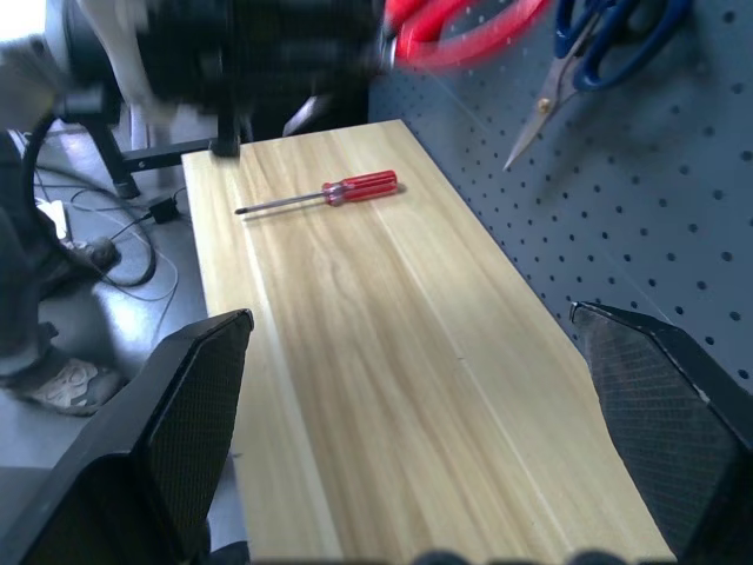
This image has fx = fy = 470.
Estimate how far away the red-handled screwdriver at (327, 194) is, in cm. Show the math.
Real size ≈ 17.1 cm
Endpoints: (239, 214), (397, 180)
Size in the image = sqrt((397 - 239)^2 + (214 - 180)^2) = 162 px
Distance = focal length * real size / size in the image = 470 * 17.1 / 162 = 49.6 cm
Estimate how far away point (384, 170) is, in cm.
52.8
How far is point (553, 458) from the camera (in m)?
0.327
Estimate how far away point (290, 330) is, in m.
0.394
